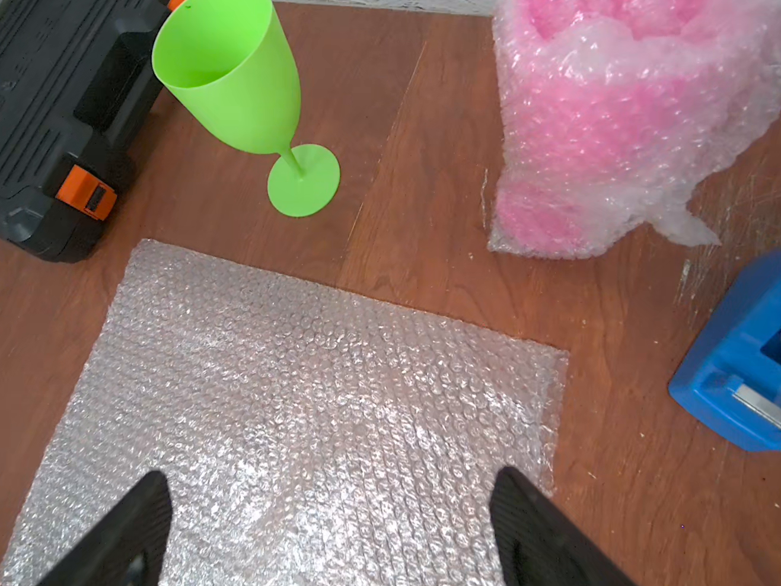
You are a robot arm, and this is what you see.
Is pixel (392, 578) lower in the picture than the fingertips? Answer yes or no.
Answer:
Yes.
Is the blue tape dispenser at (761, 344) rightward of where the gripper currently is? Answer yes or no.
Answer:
Yes.
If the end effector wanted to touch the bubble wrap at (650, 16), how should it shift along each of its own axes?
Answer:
Right: 13.5 centimeters, up: 10.1 centimeters and forward: 13.6 centimeters.
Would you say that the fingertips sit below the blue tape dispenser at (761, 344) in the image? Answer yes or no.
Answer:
Yes.
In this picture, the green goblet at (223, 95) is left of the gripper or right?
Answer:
Left.
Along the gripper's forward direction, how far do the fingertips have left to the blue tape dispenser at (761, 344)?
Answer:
About 12.2 centimeters.
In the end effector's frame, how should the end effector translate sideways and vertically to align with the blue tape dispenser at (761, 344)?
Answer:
Right: 24.0 centimeters and down: 5.0 centimeters.
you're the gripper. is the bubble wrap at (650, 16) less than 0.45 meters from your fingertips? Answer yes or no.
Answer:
Yes.
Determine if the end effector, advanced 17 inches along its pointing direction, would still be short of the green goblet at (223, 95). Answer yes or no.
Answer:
No.
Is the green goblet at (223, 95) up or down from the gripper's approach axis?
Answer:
Up.
